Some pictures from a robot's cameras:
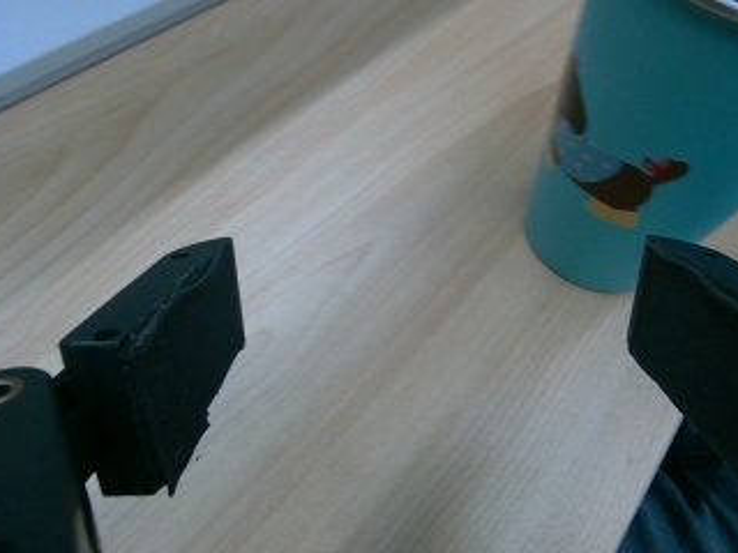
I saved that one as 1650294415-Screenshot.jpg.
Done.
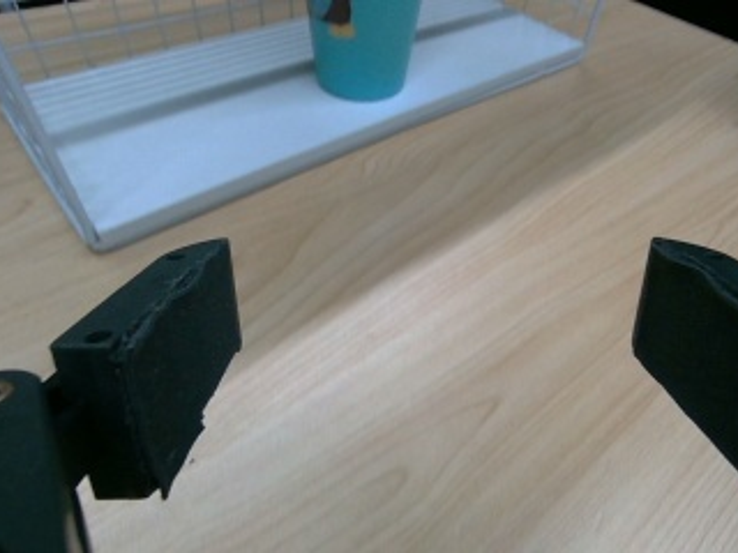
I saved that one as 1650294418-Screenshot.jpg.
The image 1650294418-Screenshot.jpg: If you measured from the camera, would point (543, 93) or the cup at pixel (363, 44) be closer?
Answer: The cup at pixel (363, 44).
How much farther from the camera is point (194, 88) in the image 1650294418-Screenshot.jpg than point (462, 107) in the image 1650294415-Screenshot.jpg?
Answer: 8.2 centimetres.
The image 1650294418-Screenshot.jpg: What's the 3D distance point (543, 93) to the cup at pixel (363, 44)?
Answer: 16.2 centimetres.
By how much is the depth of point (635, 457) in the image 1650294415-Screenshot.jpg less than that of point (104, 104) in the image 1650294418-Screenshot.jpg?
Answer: 15.2 centimetres.
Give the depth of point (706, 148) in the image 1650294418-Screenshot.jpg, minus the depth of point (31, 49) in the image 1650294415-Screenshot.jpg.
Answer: 10.1 centimetres.
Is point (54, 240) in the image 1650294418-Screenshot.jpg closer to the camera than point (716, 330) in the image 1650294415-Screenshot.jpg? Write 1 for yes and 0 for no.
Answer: 0
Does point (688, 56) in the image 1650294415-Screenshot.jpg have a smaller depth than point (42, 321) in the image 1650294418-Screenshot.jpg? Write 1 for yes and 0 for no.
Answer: 1
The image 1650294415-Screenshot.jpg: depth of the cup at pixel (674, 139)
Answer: 12.1 centimetres.
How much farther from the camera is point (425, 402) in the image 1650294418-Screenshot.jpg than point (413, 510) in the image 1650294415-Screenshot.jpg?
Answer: 5.3 centimetres.
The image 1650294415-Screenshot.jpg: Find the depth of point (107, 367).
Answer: 6.8 centimetres.
